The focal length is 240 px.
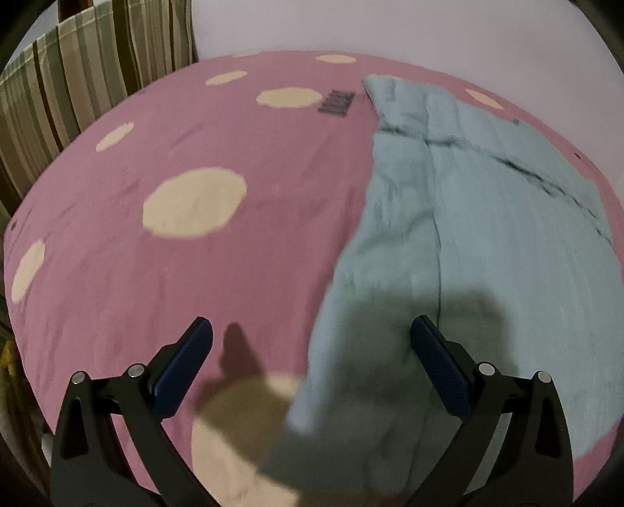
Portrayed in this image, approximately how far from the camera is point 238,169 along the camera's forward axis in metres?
0.227

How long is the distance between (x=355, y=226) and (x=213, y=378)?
14.6 centimetres

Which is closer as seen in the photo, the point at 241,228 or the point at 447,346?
the point at 447,346

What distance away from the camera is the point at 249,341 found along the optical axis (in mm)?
134

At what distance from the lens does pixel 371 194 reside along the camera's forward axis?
0.171 m

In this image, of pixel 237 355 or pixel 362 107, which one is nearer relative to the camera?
pixel 237 355

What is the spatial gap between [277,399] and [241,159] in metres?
0.225

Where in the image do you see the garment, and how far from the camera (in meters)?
[487, 233], 0.151 meters

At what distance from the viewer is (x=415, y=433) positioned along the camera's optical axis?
8.5cm

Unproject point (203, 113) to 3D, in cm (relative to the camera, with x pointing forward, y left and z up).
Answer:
(32.3, 17.7, 23.4)

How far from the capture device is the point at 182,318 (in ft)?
0.461

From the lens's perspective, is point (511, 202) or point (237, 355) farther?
point (511, 202)

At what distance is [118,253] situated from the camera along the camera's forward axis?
16.8 centimetres

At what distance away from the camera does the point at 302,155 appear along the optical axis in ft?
0.783

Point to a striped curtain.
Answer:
(78,78)

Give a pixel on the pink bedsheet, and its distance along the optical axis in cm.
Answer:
[233, 273], 16.0 cm

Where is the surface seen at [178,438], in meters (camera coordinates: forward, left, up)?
(0.095, 0.077, -0.107)

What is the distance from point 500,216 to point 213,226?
0.244m

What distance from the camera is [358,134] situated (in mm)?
268

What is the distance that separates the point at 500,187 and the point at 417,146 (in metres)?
0.099
